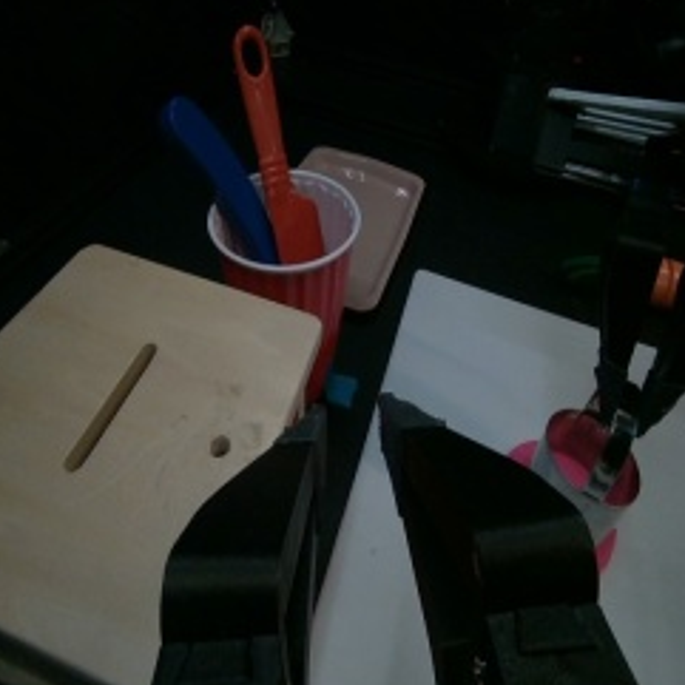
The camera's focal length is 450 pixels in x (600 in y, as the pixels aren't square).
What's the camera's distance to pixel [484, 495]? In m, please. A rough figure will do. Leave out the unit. 0.08
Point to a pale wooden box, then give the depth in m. [123, 410], 0.19 meters
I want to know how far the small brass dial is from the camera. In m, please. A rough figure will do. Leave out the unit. Not visible
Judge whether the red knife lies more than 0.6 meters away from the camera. No
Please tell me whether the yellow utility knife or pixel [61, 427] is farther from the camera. Yellow utility knife not visible
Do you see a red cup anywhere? Yes
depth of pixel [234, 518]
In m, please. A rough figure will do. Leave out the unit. 0.08
